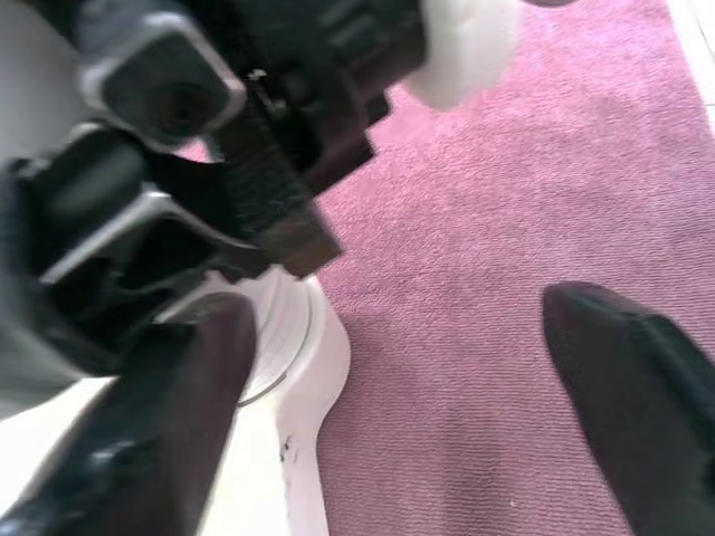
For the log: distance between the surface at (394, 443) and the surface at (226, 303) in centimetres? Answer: 12.5 centimeters
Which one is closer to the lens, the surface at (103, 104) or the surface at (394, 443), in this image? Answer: the surface at (103, 104)
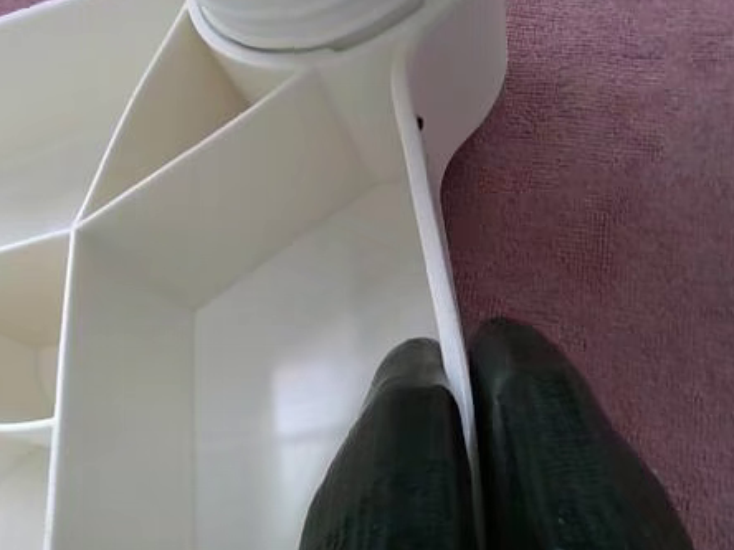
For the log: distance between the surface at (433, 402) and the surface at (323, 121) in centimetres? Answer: 8.5 centimeters
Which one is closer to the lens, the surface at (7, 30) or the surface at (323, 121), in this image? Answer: the surface at (323, 121)
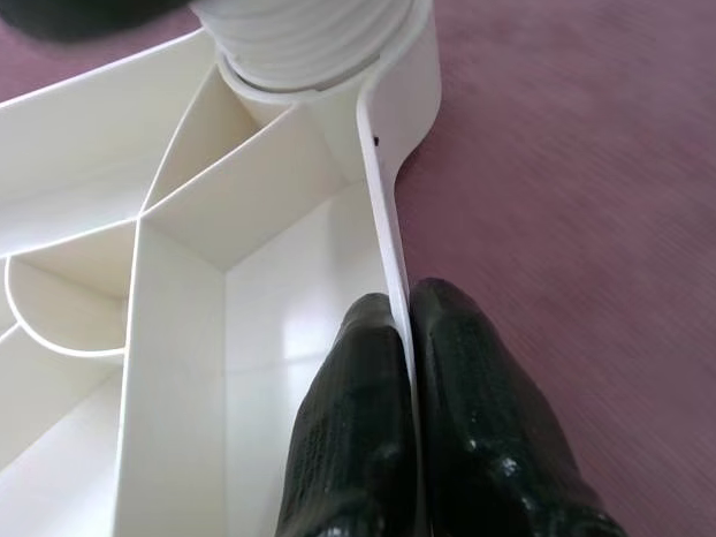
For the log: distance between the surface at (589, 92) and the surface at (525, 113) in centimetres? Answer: 1.9 centimeters
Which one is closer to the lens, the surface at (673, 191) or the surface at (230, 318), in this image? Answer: the surface at (673, 191)
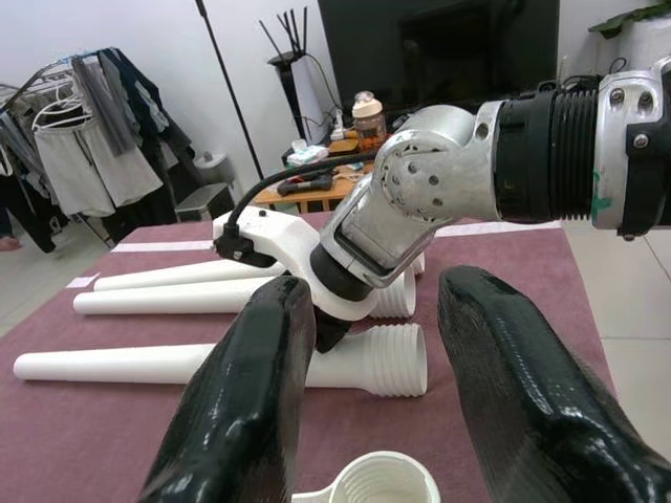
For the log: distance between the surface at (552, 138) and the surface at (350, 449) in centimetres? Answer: 23.9 centimeters
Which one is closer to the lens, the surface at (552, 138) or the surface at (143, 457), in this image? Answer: the surface at (552, 138)
